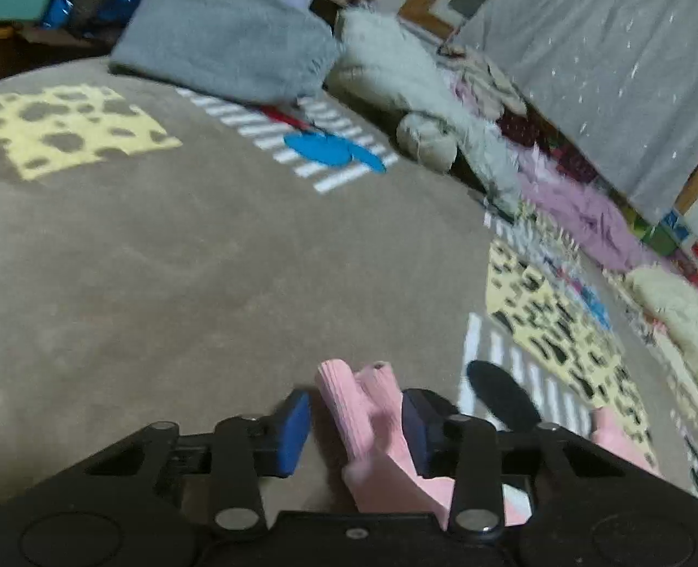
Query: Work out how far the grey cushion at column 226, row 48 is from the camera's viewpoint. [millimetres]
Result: The camera is separated from the grey cushion at column 226, row 48 by 389 millimetres.
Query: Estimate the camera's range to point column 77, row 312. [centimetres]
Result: The distance between the lens and point column 77, row 312 is 14.2 centimetres.
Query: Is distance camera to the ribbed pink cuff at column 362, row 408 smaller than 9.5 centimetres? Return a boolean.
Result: false
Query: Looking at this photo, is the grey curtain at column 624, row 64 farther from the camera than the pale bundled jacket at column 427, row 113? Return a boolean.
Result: true
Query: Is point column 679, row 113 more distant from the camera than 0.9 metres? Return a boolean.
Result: true
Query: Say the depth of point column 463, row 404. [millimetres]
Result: In this image, the depth of point column 463, row 404 is roughly 241 millimetres.
